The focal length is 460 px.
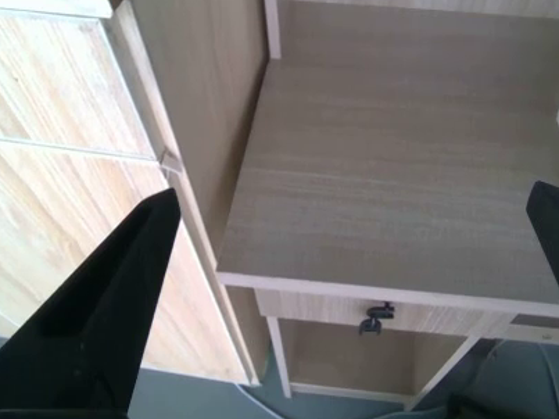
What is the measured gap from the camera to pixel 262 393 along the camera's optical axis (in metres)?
1.062

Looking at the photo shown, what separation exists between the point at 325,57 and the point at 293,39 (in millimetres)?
59

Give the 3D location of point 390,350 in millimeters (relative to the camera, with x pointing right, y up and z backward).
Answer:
(244, -306, -982)

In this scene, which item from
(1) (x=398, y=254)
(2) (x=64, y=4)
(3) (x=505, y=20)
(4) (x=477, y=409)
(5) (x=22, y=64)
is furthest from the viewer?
(4) (x=477, y=409)

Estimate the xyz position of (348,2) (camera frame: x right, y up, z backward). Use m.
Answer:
(0.107, 0.312, -0.700)

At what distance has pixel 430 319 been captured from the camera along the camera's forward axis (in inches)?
20.56

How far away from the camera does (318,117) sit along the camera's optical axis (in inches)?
22.36

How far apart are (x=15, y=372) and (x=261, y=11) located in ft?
1.912

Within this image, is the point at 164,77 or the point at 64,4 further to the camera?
the point at 164,77

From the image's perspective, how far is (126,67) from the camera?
319 mm

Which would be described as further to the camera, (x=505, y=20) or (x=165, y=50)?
(x=505, y=20)

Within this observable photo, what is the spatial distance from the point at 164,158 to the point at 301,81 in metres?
0.277

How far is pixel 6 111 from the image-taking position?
37.7 cm

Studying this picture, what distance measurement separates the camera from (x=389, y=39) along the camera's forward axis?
65.6 centimetres

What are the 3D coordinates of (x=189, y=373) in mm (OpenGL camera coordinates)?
(-191, -359, -1013)

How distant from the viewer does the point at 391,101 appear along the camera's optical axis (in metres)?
0.580

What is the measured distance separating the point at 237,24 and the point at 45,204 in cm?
27.6

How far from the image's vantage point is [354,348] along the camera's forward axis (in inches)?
38.89

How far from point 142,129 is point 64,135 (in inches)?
2.90

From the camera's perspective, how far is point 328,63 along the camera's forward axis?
62.7cm

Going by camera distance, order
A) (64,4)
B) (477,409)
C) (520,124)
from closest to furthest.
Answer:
(64,4)
(520,124)
(477,409)

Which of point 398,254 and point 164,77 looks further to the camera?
point 398,254

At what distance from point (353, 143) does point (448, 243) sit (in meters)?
0.163
